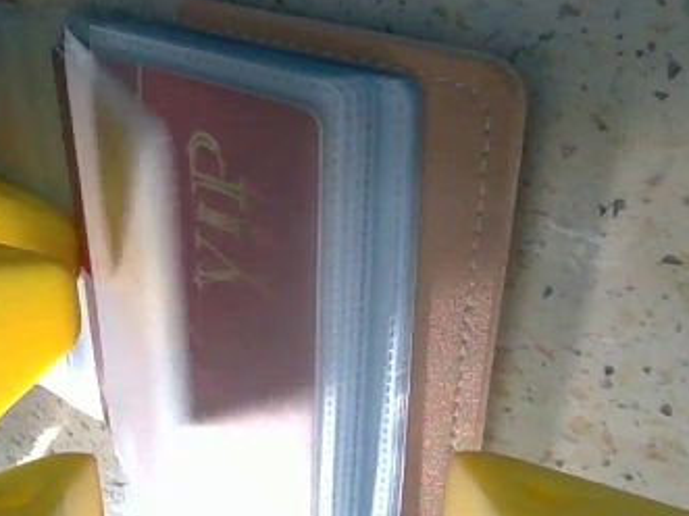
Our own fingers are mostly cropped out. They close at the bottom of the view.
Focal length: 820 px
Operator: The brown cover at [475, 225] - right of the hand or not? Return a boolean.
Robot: True
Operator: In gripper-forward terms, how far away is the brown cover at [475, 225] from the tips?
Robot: 0.032 m.
